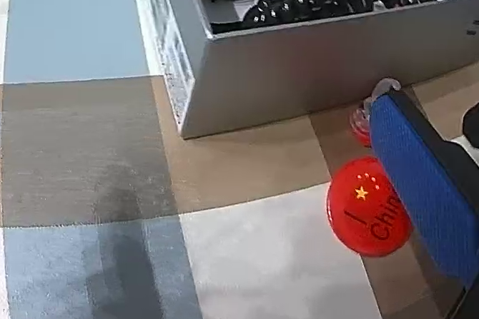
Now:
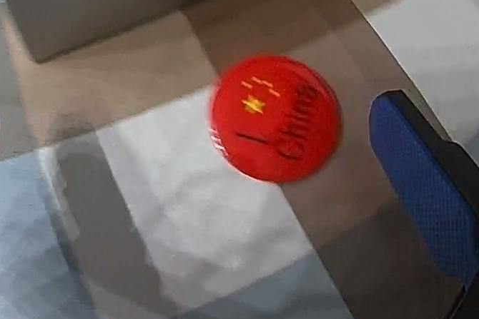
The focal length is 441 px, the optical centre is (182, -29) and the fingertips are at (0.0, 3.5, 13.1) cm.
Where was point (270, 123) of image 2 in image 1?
[370, 209]
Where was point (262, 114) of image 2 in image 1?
[365, 201]
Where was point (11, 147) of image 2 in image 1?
[153, 208]
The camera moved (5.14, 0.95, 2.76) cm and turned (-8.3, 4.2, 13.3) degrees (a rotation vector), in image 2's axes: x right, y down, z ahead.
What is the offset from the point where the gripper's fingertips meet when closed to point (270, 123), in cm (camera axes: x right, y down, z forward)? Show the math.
Same point in image 1: (370, 209)
Lens distortion: too large to triangulate
Estimated depth: about 12.9 cm
Right of the camera: about 2.7 cm
Down from the camera: about 4.7 cm
From the fingertips = (right, down, depth) - fingertips = (2.7, 4.7, 12.9) - (0.0, 3.5, 13.1) = (2.7, 1.2, -0.2) cm
Would the fingertips close on that exact spot? maybe
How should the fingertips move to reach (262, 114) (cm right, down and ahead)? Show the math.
Same point in image 1: (365, 201)
Lens distortion: too large to triangulate
Estimated depth: about 13.1 cm
Right of the camera: about 2.5 cm
Down from the camera: about 4.5 cm
From the fingertips = (right, down, depth) - fingertips = (2.5, 4.5, 13.1) - (0.0, 3.5, 13.1) = (2.5, 1.0, 0.0) cm
Would the fingertips close on that exact spot? maybe
